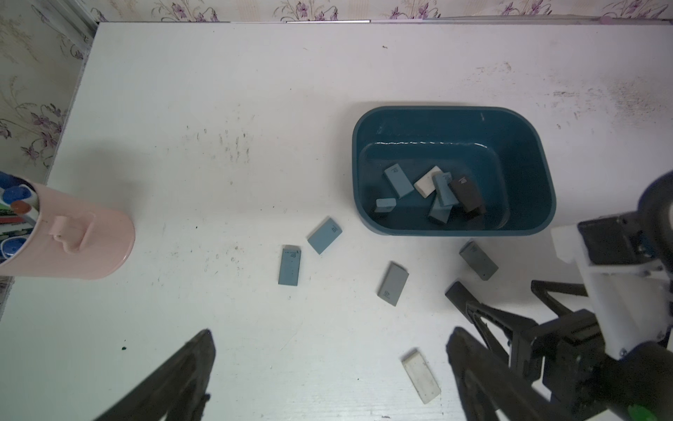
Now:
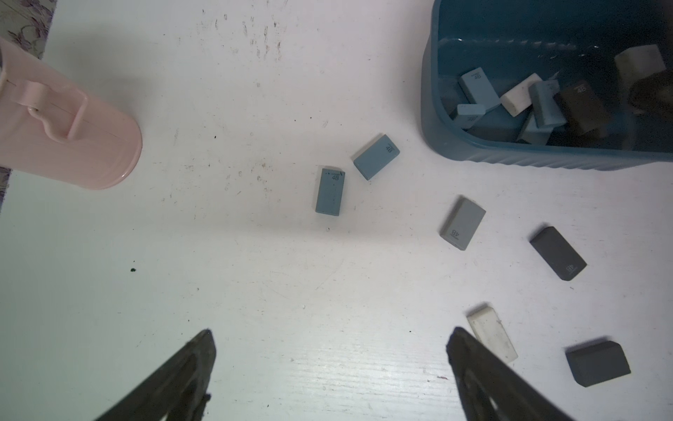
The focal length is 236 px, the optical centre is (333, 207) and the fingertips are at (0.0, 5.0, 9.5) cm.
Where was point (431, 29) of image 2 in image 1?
[352, 143]
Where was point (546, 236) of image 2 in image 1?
[456, 290]
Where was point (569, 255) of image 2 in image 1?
[474, 306]
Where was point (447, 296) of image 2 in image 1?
[385, 346]
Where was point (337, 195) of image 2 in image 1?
[295, 269]
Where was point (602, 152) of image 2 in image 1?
[482, 232]
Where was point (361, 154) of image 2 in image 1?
[313, 233]
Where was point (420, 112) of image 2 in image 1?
[354, 200]
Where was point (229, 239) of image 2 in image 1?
[208, 313]
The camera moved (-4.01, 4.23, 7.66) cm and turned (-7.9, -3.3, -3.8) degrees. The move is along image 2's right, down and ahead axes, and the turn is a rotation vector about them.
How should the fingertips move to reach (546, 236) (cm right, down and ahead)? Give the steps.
In image 1: (456, 290)
Lens distortion: small
With the camera's turn undone = (456, 290) rotated by (7.9, 3.3, 3.8) degrees = (464, 265)
Parallax in x = 464 - 546 = -82 px
Pixels from centre = 464 - 333 = 131 px
Depth = (focal length × move right - pixels from centre × move ahead) / parallax = (236 × (-4.01) - 131 × 7.66) / (-82) = (-946.36 - 1003.46) / (-82) = -1949.82 / (-82) = 23.8 cm
Right of the camera ≈ 21.6 cm
Down from the camera ≈ 2.7 cm
From the fingertips = (right, down, depth) - fingertips = (21.6, 2.7, 23.8) - (0.0, 5.0, 9.5) = (21.6, -2.3, 14.3) cm
Would closing now pinch that exact spot? no
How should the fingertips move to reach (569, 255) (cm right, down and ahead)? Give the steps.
In image 1: (474, 306)
Lens distortion: small
With the camera's turn undone = (474, 306) rotated by (7.9, 3.3, 3.8) degrees = (480, 282)
Parallax in x = 480 - 569 = -89 px
Pixels from centre = 480 - 333 = 147 px
Depth = (focal length × move right - pixels from centre × move ahead) / parallax = (236 × (-4.01) - 147 × 7.66) / (-89) = (-946.36 - 1126.02) / (-89) = -2072.38 / (-89) = 23.3 cm
Right of the camera ≈ 23.4 cm
Down from the camera ≈ 4.5 cm
From the fingertips = (right, down, depth) - fingertips = (23.4, 4.5, 23.3) - (0.0, 5.0, 9.5) = (23.4, -0.5, 13.8) cm
Would closing now pinch that exact spot? no
